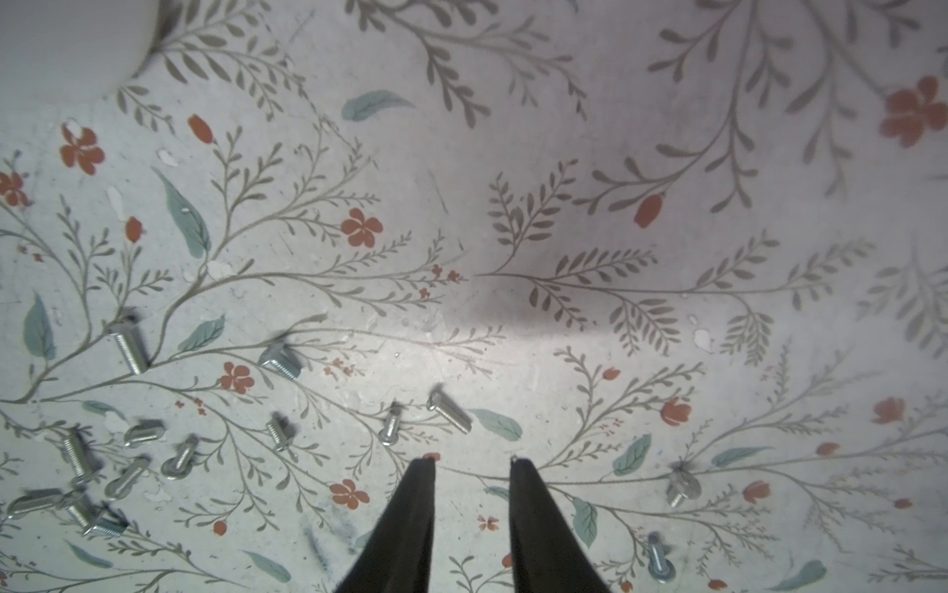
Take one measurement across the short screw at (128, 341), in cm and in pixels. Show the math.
Actual size: about 2.2 cm
Endpoints: (116, 321), (146, 369)
Size in pixels = sqrt((146 - 116)^2 + (369 - 321)^2) = 57 px
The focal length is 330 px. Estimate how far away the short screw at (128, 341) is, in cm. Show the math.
Distance = focal length * actual size / size in pixels = 330 * 2.2 / 57 = 12.7 cm
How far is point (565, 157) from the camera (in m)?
0.111
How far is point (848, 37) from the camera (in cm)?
9.7
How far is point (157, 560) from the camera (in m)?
0.189
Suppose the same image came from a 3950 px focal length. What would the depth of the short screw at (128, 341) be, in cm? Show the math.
Distance = focal length * actual size / size in pixels = 3950 * 2.2 / 57 = 152.5 cm
